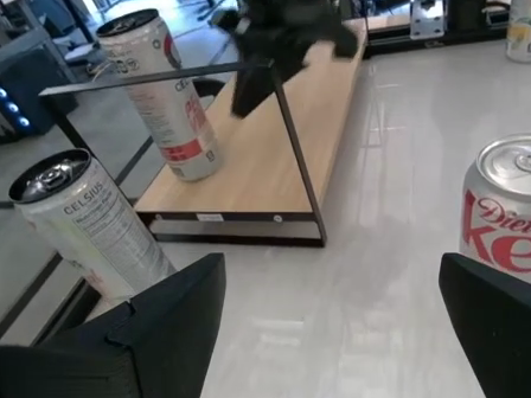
If I push the Diet Coke can at (529, 188) from its left side, will it move toward the centre or away from the centre of the photo?
Away from the centre.
Suppose the Diet Coke can at (529, 188) moved straight down the image without any sideways drift. Would it end up in the left half of the frame?
No.
Between the tall white canned beverage at (71, 201) and the image centre, which has the smaller pixel x-coordinate, the centre or the object?
The object.
